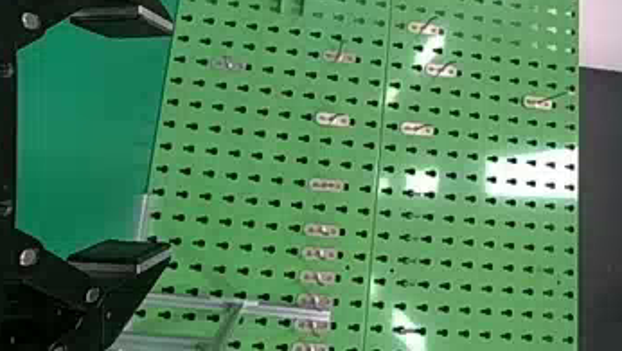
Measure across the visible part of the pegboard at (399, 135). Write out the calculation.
Real span ≈ 98.9 cm
Edge pixels: (159, 135), (576, 135)
Span in the image = 576 - 159 = 417 px
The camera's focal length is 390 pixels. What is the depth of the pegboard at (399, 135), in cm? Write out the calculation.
Depth = focal length × real span / span in the image = 390 × 98.9 / 417 = 92.5 cm
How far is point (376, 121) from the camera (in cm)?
90.6
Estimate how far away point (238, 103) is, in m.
0.876
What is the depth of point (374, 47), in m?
0.933
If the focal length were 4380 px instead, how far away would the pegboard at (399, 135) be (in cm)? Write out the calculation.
Depth = focal length × real span / span in the image = 4380 × 98.9 / 417 = 1038.8 cm
